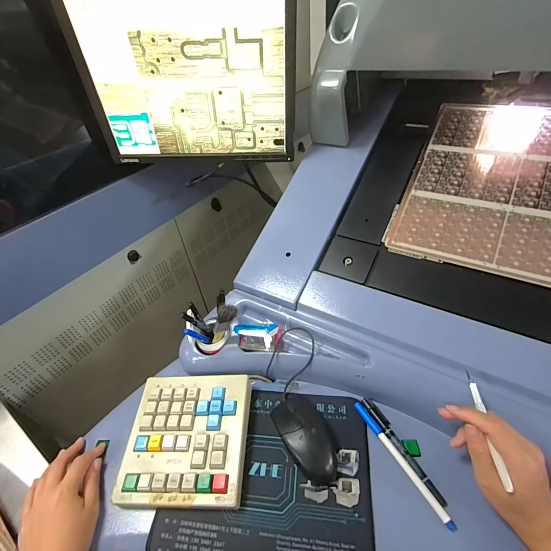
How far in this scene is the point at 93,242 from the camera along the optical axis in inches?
28.51

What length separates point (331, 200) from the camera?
57.8 cm

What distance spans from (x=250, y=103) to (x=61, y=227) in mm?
467

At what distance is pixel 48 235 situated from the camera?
64.4 centimetres

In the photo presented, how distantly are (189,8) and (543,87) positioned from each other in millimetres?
526

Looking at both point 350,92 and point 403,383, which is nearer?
point 403,383

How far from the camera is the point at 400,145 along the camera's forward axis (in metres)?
0.587

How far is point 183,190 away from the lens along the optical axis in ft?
2.721

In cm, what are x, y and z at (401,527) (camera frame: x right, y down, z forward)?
(15.0, 29.9, 37.1)

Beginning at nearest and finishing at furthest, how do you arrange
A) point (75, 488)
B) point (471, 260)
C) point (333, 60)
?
point (75, 488) < point (471, 260) < point (333, 60)

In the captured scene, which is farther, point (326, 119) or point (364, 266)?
point (326, 119)

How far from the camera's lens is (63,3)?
486mm

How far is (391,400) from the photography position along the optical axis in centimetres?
43.6

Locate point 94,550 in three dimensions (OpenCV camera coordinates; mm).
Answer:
(-214, 324, 369)

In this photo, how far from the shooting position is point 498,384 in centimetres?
38.4

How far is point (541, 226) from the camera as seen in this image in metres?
0.450

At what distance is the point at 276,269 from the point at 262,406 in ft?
0.721

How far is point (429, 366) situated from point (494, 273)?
0.536ft

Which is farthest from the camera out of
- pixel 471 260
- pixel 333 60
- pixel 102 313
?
pixel 102 313

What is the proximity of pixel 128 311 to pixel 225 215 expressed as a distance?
458mm

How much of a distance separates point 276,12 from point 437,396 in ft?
1.983

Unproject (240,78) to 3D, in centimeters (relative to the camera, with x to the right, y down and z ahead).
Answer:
(-6.0, -34.4, 54.6)
